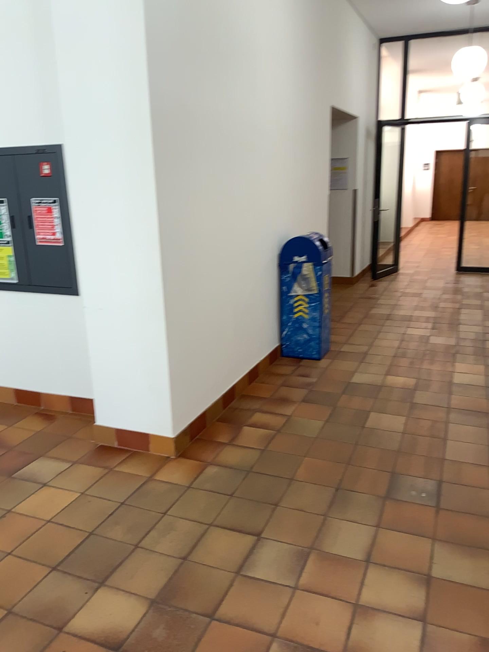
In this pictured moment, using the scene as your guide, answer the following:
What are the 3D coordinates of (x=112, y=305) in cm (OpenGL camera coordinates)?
(-76, 8, -314)

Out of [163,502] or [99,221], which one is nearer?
[163,502]

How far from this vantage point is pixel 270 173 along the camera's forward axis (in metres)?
4.29

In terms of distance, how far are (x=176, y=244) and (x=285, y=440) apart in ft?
4.47

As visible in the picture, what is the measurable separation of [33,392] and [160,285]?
5.80 ft

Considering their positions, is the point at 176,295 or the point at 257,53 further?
the point at 257,53

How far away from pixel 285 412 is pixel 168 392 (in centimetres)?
97

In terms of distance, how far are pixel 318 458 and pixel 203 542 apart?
0.94 metres

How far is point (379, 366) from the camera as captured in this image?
4.52m

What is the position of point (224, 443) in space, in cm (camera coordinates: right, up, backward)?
(-12, -76, -330)

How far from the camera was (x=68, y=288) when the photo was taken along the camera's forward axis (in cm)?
369

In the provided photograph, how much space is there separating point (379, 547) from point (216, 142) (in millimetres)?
2439

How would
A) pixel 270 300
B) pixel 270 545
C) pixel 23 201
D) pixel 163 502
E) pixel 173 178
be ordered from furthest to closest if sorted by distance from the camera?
1. pixel 270 300
2. pixel 23 201
3. pixel 173 178
4. pixel 163 502
5. pixel 270 545

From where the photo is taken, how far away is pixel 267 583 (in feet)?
7.15

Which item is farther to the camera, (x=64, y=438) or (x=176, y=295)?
(x=64, y=438)

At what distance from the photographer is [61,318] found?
149 inches

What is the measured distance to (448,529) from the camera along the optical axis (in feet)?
8.09

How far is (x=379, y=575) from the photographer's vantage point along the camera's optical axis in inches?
86.6

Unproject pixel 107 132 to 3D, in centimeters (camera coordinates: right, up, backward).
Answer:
(-72, 98, -284)

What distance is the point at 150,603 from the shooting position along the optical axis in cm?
209

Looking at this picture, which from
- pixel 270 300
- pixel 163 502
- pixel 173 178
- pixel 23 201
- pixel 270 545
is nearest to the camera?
pixel 270 545

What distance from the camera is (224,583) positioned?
218cm

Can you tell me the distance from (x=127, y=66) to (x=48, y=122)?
3.15 ft
